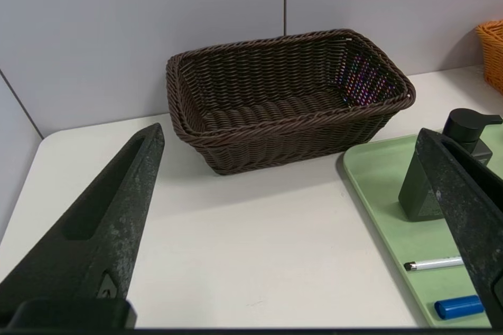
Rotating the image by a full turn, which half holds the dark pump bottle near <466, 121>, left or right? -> right
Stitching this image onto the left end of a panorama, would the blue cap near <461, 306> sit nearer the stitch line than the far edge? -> yes
